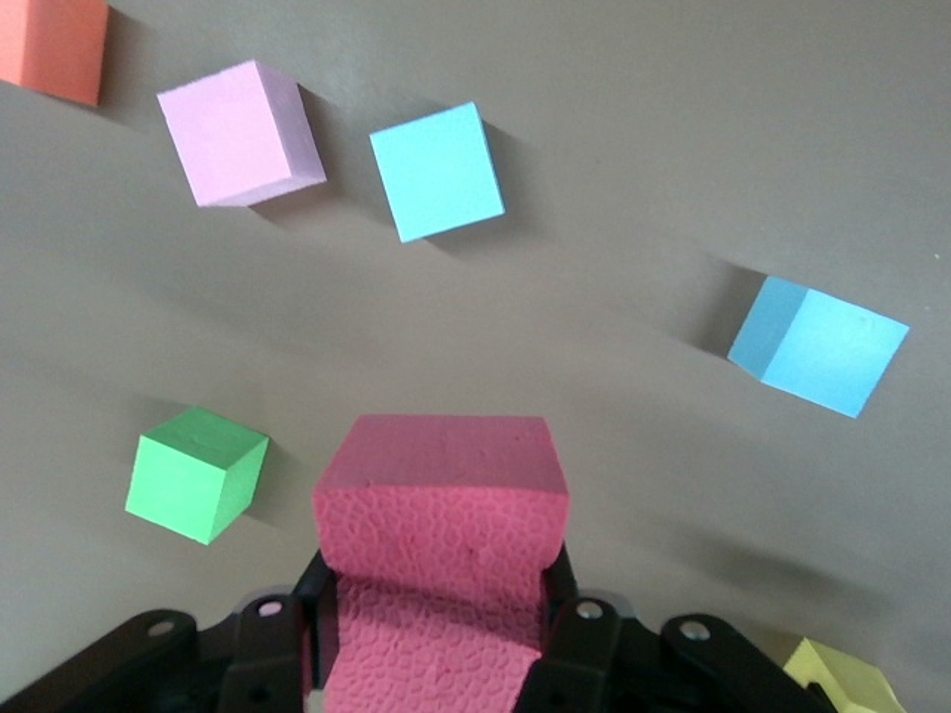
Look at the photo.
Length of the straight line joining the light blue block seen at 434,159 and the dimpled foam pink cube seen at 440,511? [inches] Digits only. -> 9.2
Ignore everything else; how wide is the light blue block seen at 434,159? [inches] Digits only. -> 2.3
